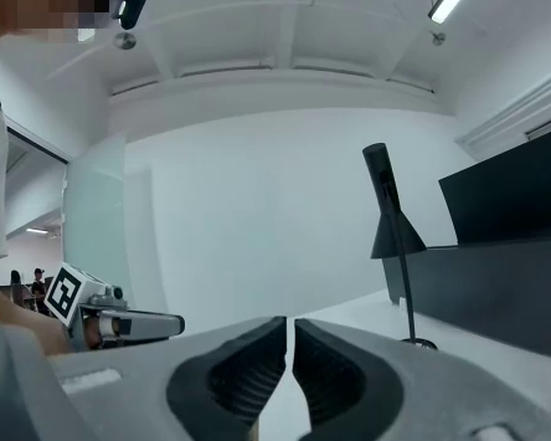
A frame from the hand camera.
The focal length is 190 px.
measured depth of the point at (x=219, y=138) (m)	1.77
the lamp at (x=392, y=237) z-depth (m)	0.35
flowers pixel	no flowers in view
